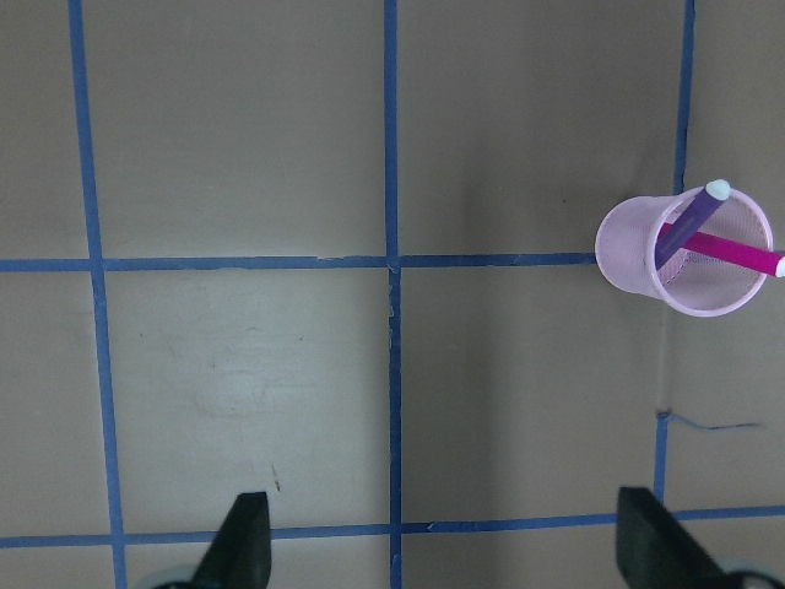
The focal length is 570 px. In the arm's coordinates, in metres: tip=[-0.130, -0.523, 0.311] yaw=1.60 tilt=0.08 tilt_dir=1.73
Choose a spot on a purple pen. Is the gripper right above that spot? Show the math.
Purple pen: at (715, 193)
Going straight down, the gripper lands at: (382, 326)
Gap right in the picture ≈ 0.212 m
Gap up in the picture ≈ 0.099 m
Picture right, in the arm's axes = (cos(yaw), sin(yaw)) = (cos(1.60), sin(1.60)) = (-0.029, 1.000)
Picture up, in the arm's axes = (-sin(yaw), cos(yaw)) = (-1.000, -0.029)
Move = gap right × picture right + gap up × picture up = 0.212 × (-0.029, 1.000) + 0.099 × (-1.000, -0.029) = (-0.105, 0.209) m
New position = tip + move = (-0.130, -0.523) + (-0.105, 0.209) = (-0.235, -0.314) m
Length of the move = √((-0.105)² + 0.209²) = 0.234 m
Lined up (within 0.02 m)? 0.234 ≥ 0.02, so no
